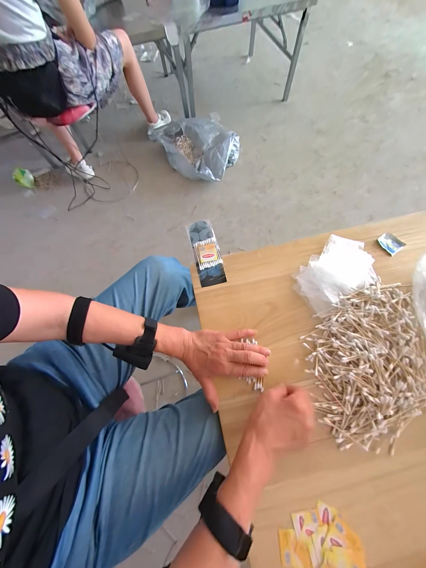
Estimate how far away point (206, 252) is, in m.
0.46
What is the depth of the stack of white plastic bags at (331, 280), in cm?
42.9
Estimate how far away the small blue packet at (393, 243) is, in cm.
45.4
